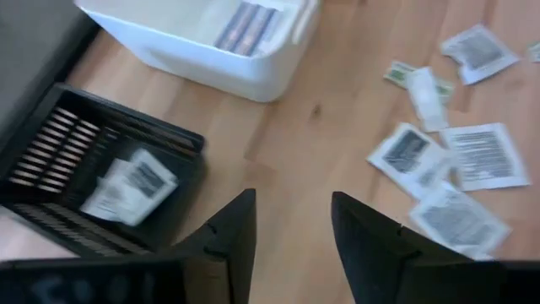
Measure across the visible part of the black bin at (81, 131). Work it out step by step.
Physical size ≈ 11.3 cm
Opposite edges: (68, 248), (122, 105)
Size in pixels = √((122 - 68)² + (248 - 105)²) = 153 px
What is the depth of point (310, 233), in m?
0.228
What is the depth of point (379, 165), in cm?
23.5
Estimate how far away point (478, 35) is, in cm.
26.2
